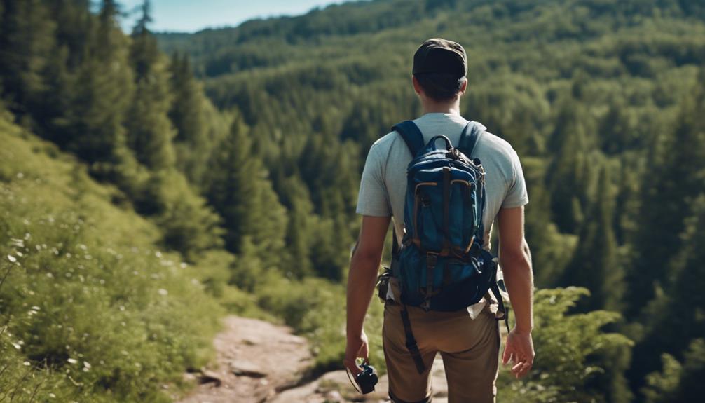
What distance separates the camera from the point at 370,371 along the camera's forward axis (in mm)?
3133

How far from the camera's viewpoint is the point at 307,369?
7.49 metres

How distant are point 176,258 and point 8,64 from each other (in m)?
30.5

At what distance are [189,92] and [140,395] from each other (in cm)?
5323

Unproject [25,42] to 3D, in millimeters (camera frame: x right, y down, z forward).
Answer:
(-19934, -9700, 36844)

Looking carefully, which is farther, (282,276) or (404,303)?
(282,276)

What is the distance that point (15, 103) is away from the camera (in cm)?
3438

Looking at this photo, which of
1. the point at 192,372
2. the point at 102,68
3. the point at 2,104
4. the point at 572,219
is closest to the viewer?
the point at 192,372

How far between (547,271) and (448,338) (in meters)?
43.4

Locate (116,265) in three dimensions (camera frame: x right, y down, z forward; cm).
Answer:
(-297, 80, 762)

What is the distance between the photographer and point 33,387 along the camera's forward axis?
422cm

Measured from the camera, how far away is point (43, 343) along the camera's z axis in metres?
5.28

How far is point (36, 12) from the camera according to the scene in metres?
38.8

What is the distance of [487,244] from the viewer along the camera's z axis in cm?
300

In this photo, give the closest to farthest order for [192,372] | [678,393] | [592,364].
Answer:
[192,372] → [592,364] → [678,393]

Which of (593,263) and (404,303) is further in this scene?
(593,263)

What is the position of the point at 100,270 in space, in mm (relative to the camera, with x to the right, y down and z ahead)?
(-2945, 811, 7062)

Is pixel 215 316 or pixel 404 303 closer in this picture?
pixel 404 303

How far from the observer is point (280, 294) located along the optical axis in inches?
977

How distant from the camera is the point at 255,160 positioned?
42.2 metres

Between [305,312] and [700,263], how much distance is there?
90.7 feet

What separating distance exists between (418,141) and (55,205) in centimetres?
980

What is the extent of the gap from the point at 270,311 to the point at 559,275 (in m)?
27.5
